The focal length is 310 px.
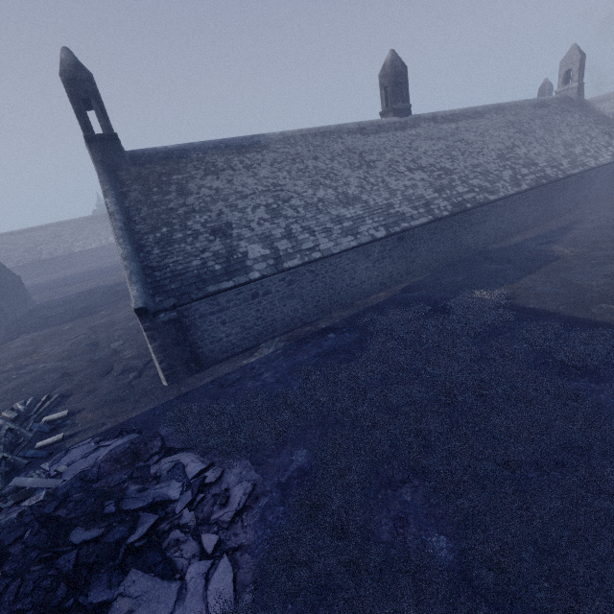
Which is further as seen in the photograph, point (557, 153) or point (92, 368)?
point (557, 153)

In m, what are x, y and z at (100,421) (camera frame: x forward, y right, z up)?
(10.41, -7.01, -3.89)

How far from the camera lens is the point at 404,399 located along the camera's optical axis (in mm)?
8094

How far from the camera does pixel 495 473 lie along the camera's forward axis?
571cm

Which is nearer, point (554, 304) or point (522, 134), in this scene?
point (554, 304)

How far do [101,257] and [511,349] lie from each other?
71919 millimetres

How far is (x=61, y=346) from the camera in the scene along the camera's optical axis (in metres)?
18.4

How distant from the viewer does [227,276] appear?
1237 centimetres

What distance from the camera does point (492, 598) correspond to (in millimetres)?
4156

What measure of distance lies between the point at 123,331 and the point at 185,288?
387 inches

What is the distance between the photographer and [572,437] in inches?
242

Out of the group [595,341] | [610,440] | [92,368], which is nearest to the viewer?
[610,440]

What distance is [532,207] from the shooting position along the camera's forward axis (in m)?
21.2

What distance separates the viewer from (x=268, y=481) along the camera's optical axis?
274 inches

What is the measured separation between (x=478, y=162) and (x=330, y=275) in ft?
48.8

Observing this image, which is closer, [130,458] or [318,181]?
[130,458]

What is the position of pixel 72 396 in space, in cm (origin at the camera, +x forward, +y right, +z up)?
(1241, -949, -363)

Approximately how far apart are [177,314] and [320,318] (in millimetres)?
6379

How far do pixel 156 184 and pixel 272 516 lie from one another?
14110mm

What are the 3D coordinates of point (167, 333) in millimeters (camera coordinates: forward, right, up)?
(11219, -5101, -964)

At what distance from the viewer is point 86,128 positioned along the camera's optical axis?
1342 centimetres

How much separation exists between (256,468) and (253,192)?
12347 millimetres

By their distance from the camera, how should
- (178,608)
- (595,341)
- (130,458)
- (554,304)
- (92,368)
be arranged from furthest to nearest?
(92,368), (554,304), (595,341), (130,458), (178,608)
